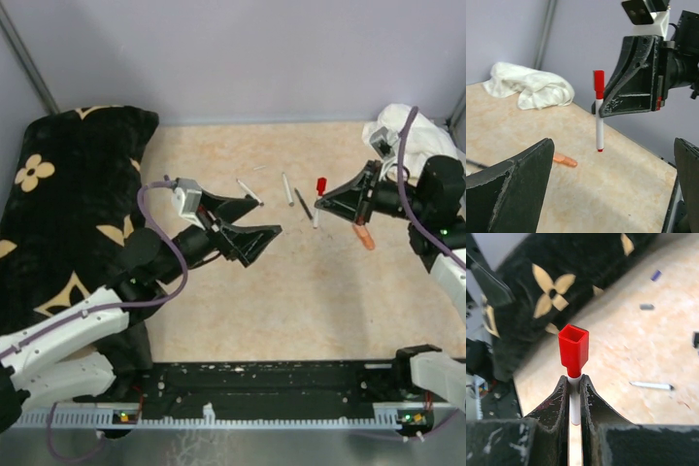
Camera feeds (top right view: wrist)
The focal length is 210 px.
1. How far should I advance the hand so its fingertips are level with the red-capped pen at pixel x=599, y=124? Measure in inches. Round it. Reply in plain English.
The approach depth from the fingertips to the red-capped pen at pixel x=599, y=124 is about 3 in.
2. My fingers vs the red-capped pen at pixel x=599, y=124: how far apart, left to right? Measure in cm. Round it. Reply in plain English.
Centering the tool tip on the red-capped pen at pixel x=599, y=124 calls for a sideways translation of 2 cm left.
